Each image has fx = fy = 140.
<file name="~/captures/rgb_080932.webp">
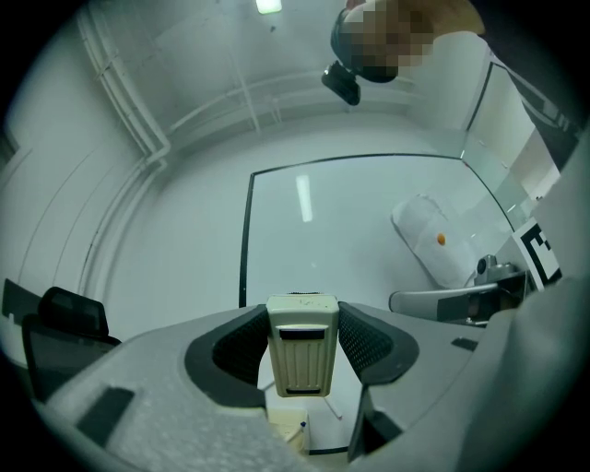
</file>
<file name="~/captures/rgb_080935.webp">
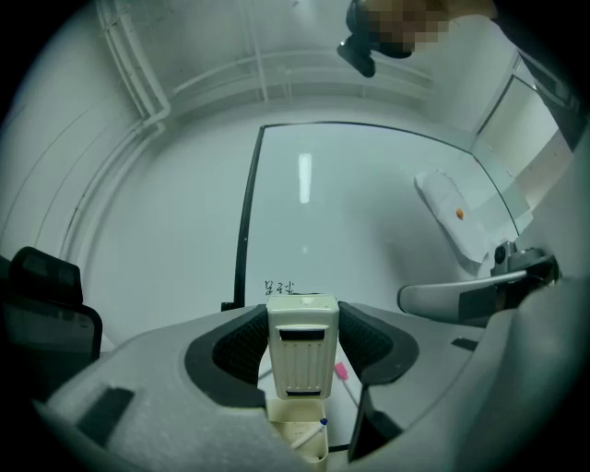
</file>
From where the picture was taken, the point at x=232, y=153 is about 34.9 inches away.
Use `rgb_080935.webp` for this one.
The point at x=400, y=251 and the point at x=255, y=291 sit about 10.8 inches from each other.
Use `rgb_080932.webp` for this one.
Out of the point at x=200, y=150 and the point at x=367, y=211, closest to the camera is the point at x=367, y=211.
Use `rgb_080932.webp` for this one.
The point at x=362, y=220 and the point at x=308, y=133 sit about 57.1 inches from each other.
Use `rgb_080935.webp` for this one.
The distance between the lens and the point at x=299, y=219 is 10.5 inches.
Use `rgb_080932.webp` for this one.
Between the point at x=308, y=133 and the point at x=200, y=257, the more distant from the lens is the point at x=308, y=133.
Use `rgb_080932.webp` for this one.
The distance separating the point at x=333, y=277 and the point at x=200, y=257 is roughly 32.7 inches.
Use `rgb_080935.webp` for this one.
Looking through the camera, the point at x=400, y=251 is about 9.1 inches away.
